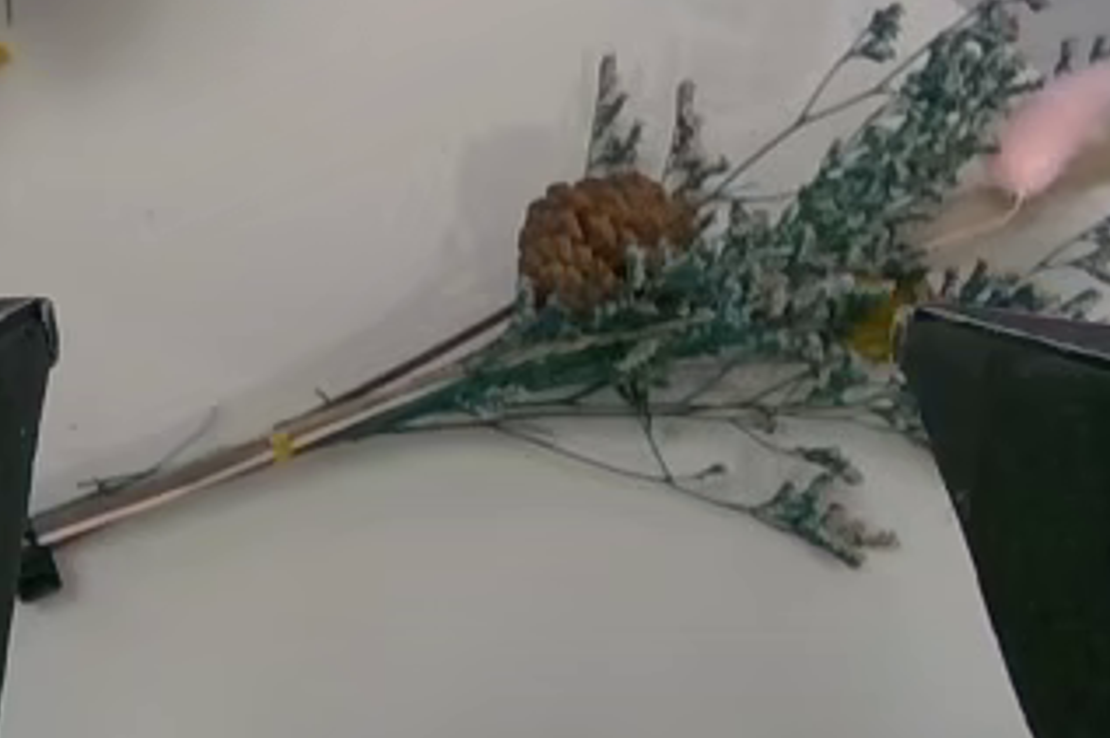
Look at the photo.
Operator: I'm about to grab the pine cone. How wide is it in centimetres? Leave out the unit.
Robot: 2.1
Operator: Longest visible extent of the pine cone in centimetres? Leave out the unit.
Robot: 3.5
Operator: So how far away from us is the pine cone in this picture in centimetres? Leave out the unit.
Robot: 28.1
